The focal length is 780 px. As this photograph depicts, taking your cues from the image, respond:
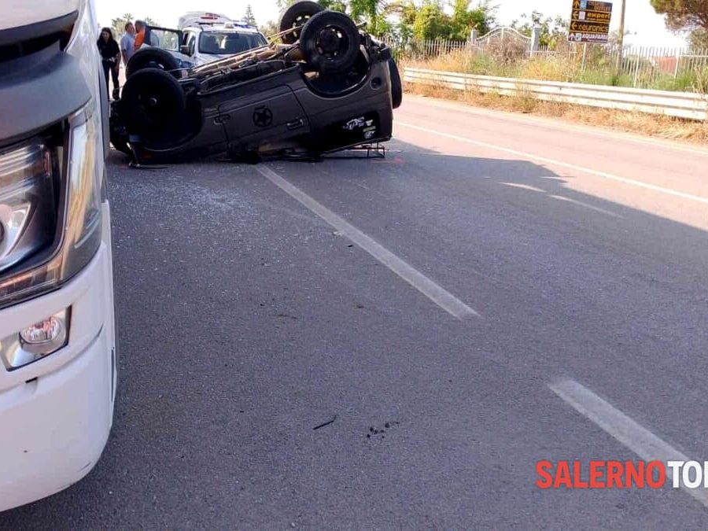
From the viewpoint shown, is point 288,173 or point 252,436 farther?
point 288,173

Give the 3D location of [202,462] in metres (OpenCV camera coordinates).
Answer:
(-0.63, 0.82, 3.24)

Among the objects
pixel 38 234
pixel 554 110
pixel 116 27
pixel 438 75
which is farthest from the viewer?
pixel 116 27

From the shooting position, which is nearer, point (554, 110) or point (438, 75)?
point (554, 110)

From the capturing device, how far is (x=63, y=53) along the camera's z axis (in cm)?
222

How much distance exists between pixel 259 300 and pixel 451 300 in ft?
4.17

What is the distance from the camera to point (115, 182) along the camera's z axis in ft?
29.3

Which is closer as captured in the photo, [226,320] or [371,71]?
[226,320]

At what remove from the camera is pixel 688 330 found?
4856mm

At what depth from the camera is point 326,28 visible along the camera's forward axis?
9.56m

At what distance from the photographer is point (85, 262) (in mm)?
2124

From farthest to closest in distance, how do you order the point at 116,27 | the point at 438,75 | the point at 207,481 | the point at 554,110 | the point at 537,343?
the point at 116,27, the point at 438,75, the point at 554,110, the point at 537,343, the point at 207,481

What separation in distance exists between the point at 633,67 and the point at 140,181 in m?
15.9

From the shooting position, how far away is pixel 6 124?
189cm

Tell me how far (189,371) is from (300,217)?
3484mm

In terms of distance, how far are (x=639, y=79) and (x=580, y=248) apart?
1504 centimetres

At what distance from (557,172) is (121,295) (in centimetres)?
668

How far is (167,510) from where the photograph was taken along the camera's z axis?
292 cm

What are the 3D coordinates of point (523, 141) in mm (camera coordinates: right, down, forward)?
(2943, -2160, 13691)

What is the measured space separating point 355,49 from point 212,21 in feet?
43.6

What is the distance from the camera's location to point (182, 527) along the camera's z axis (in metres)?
2.83

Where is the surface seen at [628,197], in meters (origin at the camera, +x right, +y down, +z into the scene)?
(3.02, -0.75, 8.70)

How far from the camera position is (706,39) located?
35330 mm
